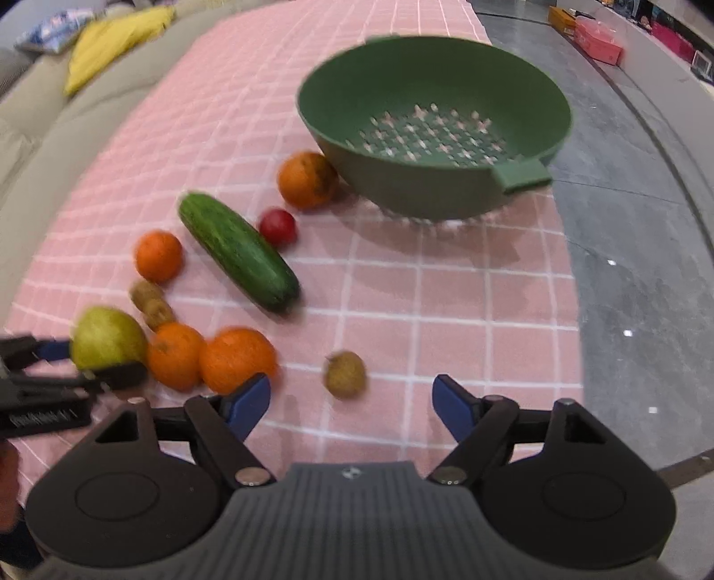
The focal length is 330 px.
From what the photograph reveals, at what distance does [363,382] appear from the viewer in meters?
0.18

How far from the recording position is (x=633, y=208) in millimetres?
666

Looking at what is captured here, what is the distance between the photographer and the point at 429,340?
0.661 ft

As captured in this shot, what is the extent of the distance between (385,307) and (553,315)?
0.375ft

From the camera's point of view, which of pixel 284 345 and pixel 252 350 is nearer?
pixel 252 350

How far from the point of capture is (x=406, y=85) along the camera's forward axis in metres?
0.27

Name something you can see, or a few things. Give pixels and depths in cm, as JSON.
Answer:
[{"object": "small brown longan", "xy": [345, 374], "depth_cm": 17.9}, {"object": "green plastic colander", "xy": [435, 121], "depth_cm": 28.6}]

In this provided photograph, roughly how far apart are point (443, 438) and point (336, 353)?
3.14 inches

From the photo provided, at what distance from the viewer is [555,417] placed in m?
0.07

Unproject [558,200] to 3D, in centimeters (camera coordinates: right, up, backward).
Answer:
(52.4, 25.8, -71.2)

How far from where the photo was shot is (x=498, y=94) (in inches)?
9.36

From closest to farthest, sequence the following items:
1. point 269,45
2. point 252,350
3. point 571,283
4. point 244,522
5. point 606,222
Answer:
point 244,522 < point 252,350 < point 571,283 < point 269,45 < point 606,222

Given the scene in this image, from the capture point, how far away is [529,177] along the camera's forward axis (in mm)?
143

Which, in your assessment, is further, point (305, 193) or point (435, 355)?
point (305, 193)

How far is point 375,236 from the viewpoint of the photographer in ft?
0.79

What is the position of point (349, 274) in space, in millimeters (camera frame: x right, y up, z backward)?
(-2, 18, -229)

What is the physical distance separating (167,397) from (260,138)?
0.872 feet

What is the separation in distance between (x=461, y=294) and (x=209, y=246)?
0.18m
